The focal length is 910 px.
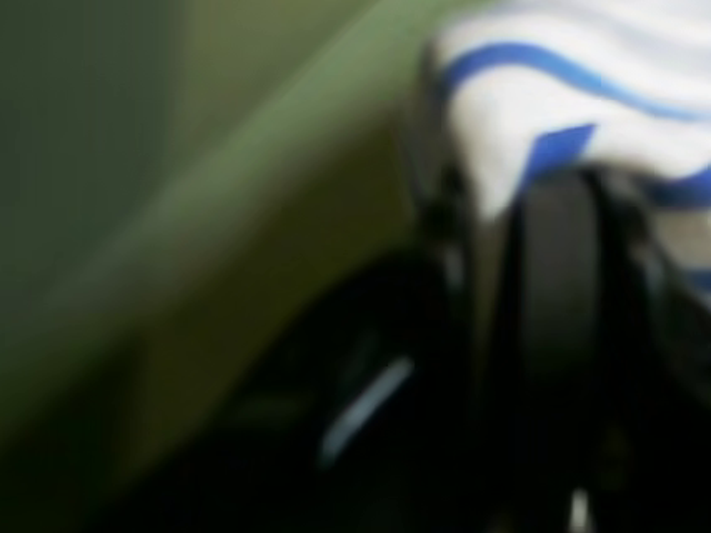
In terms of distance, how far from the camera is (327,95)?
0.908ft

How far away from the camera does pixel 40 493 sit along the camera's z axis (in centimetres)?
23.7

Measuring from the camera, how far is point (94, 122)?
0.268 metres

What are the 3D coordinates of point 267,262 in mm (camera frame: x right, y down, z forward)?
(-23, -1, 260)

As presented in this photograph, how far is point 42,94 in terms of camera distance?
0.269 meters

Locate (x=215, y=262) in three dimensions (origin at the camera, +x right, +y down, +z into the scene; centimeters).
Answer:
(-3.7, -0.1, 25.9)

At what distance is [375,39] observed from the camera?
284 mm

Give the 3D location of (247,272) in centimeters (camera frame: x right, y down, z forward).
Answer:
(-2.8, 0.2, 25.8)

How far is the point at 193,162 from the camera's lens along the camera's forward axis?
0.267m

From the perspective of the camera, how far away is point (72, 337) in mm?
249

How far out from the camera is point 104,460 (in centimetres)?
24.0

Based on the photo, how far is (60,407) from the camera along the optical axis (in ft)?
0.799
